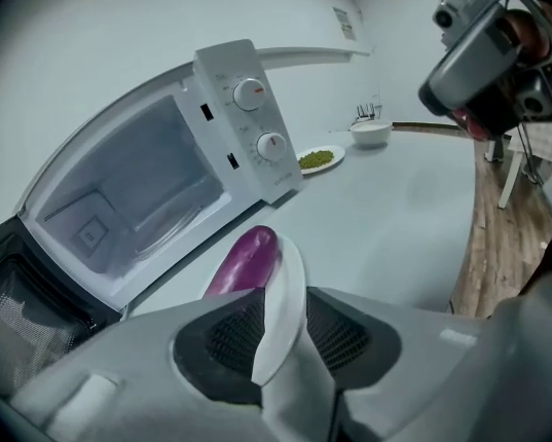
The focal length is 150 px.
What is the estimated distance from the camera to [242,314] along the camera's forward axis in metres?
0.084

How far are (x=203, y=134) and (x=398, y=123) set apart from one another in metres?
3.576

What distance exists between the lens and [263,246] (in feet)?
0.511

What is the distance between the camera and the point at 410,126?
1.993m

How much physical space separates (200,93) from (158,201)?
0.362 m

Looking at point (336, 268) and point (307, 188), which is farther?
point (307, 188)

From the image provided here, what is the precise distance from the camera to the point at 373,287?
0.118m

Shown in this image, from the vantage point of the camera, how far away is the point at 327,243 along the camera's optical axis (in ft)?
0.577

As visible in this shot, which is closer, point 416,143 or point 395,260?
point 395,260

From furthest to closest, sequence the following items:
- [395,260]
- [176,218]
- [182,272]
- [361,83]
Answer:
1. [361,83]
2. [176,218]
3. [182,272]
4. [395,260]

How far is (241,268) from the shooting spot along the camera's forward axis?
5.66 inches

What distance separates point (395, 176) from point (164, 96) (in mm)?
358

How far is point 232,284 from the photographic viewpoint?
138 millimetres

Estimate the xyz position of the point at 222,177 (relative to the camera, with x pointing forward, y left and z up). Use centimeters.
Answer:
(22.9, 8.3, 6.6)

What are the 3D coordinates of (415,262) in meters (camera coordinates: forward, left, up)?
(0.112, -0.130, -0.041)

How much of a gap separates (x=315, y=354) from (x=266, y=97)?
294mm

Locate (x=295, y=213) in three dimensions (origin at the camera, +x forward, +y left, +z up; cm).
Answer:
(24.1, -3.0, 1.2)

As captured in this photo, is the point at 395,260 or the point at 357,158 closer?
the point at 395,260

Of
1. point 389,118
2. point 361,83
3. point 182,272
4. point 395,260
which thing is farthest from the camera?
point 389,118

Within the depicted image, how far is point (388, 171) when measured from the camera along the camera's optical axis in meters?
0.223

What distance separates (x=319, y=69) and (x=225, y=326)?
234.9 cm

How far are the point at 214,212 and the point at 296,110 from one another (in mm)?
1718

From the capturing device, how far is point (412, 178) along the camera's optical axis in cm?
18.5
